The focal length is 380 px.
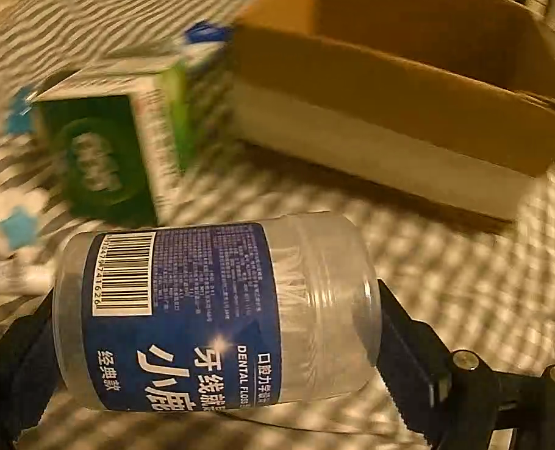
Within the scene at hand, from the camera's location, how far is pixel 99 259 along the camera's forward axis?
0.095m

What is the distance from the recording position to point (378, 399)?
17.9cm

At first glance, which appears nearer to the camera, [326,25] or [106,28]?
[326,25]

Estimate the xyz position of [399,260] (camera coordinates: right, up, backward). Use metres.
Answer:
(0.075, -0.023, -0.223)

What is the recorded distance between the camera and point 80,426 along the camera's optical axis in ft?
0.462

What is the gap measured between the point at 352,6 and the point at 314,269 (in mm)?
322

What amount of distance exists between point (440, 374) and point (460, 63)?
1.124ft

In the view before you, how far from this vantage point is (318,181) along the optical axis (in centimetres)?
26.2

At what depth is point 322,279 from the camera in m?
0.100

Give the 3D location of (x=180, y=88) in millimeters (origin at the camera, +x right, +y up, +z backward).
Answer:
(-62, 89, -228)

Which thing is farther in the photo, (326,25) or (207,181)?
(326,25)

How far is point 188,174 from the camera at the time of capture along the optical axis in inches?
10.65

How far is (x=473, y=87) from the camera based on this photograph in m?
0.166

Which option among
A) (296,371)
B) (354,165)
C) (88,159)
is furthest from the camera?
(354,165)

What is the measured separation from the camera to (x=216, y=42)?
0.345 meters

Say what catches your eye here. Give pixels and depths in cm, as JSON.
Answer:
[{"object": "green box", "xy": [114, 147], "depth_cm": 20.0}, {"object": "blue label", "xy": [212, 317], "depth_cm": 9.2}, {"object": "open cardboard box", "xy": [401, 98], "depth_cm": 19.0}]

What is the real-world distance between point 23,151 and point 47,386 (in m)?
0.255

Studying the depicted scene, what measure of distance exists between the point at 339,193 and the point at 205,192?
0.093 meters
